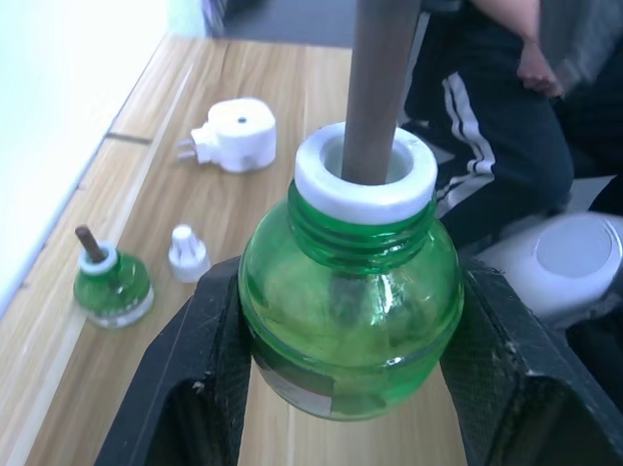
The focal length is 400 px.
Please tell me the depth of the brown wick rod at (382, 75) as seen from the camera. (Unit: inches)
2.2 inches.

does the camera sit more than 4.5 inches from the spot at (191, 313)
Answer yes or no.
No.

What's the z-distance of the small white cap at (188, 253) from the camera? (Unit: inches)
10.1 inches.

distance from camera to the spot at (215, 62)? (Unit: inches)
19.2 inches.

